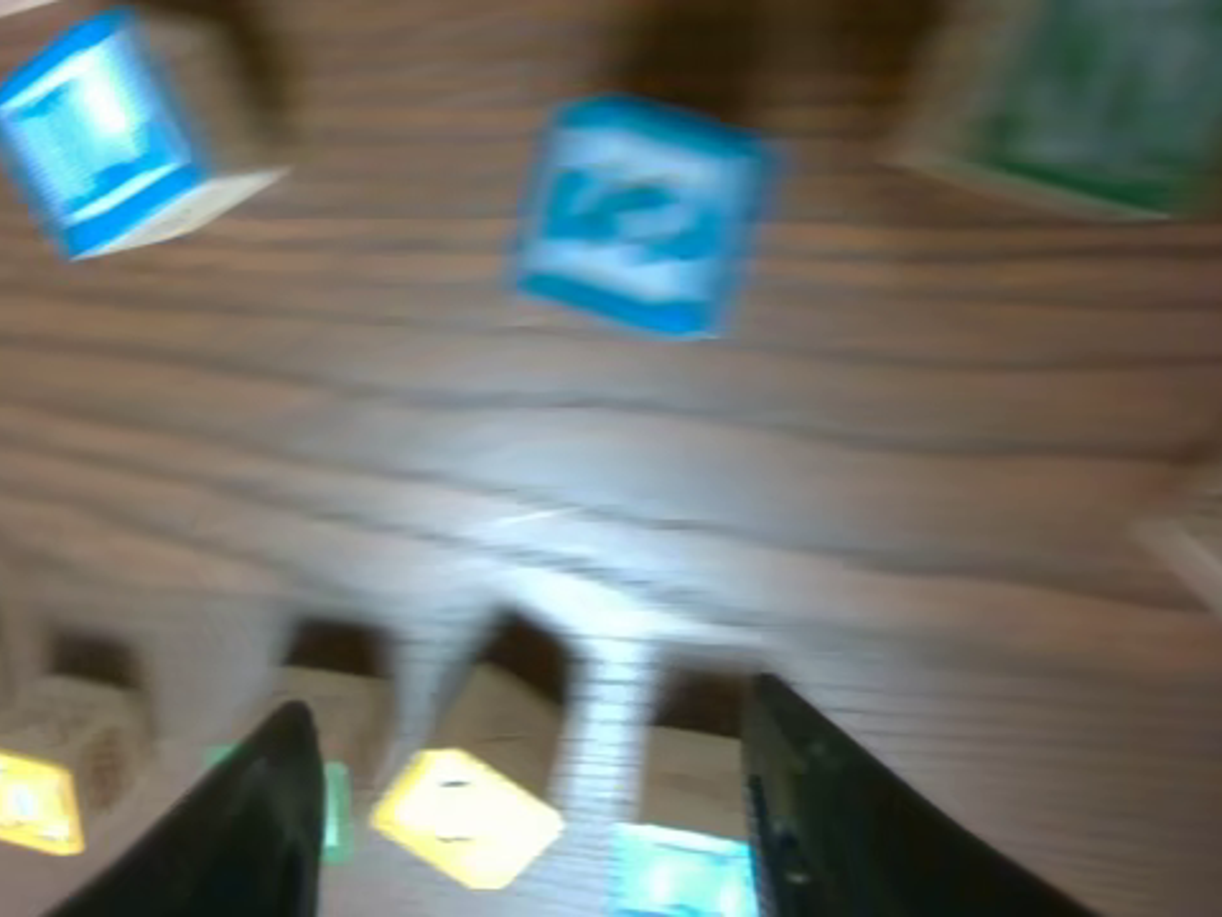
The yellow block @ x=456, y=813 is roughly three centimetres across.
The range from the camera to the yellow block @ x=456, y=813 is eighteen centimetres.
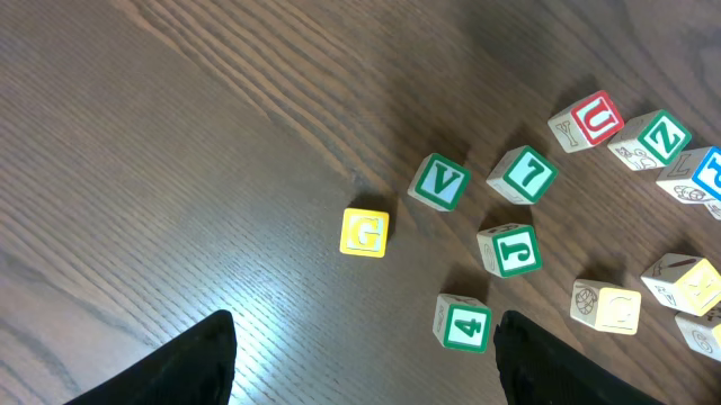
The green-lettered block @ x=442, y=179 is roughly three centimetres across.
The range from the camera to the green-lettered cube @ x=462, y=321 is twenty-five centimetres.
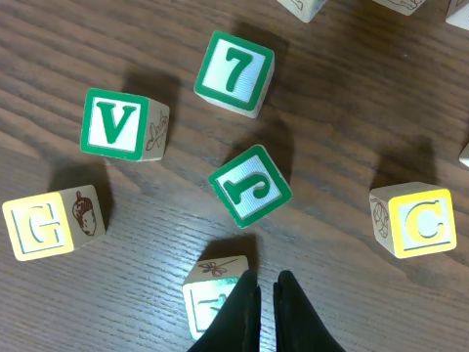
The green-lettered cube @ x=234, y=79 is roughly three centimetres across.
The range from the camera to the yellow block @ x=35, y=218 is fifteen centimetres.
